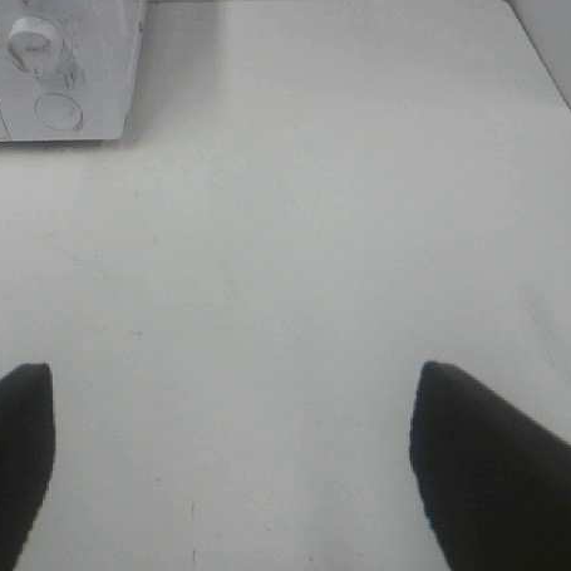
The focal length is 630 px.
<question>How far away along the pointing direction is the round button seen at 59,112 from the gripper fingertips? Round it.</question>
<answer>approximately 40 centimetres</answer>
<question>In image space from the wrist cam, does the gripper go up or down toward the knob seen at 37,43?</question>
<answer>up</answer>
<question>If the hand keeps moving straight where it points, how far until the fingertips are level with the knob seen at 37,43? Round it.</question>
<answer>approximately 36 centimetres</answer>
<question>Do you need to move left to be aligned with the round button seen at 59,112? Write 1 for yes and 0 for no.</question>
<answer>1</answer>
